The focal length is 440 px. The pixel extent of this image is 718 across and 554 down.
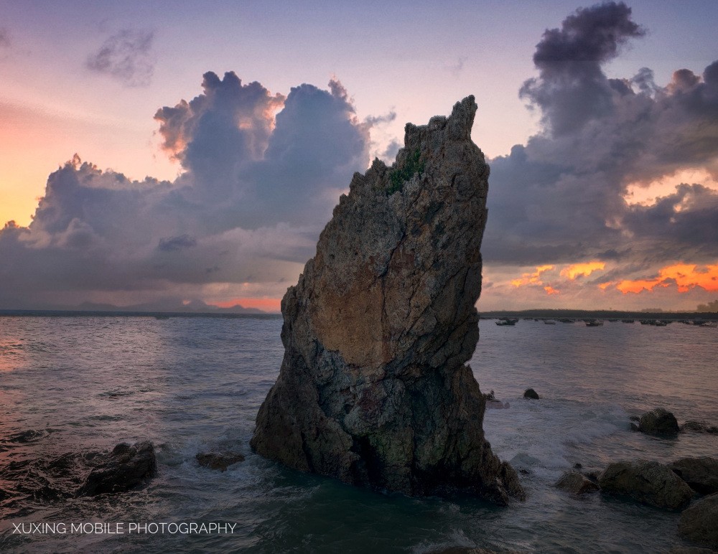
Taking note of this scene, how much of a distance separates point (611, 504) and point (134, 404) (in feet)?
89.0

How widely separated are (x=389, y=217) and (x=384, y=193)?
107 centimetres

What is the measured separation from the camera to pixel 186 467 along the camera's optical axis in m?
18.1

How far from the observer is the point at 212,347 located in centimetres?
6988

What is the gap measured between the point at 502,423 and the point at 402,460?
13215 mm

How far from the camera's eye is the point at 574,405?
106 ft

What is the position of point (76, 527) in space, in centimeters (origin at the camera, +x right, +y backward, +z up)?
(-837, -1296, -743)

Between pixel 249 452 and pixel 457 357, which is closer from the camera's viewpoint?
pixel 457 357

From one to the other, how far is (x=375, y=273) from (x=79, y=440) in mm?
16663

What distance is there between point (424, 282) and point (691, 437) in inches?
796

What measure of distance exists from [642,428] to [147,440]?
27.1 meters

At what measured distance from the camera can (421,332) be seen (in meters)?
15.3

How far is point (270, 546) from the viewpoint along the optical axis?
1195 cm

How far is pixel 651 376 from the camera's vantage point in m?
46.1

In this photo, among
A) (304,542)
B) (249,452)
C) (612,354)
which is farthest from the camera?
(612,354)

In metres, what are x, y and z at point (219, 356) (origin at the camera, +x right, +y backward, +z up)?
(-18.40, -57.62, -10.45)

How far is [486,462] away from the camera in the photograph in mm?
15695

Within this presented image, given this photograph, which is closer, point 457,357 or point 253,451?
point 457,357

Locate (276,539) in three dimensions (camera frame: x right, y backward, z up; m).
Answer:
(-2.31, -12.31, -7.39)

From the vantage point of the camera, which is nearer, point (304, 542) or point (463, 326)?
point (304, 542)

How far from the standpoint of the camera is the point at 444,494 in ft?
50.4

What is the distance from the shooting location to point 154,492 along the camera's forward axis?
51.0 ft

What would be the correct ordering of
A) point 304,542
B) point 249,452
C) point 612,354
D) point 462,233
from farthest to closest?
point 612,354
point 249,452
point 462,233
point 304,542
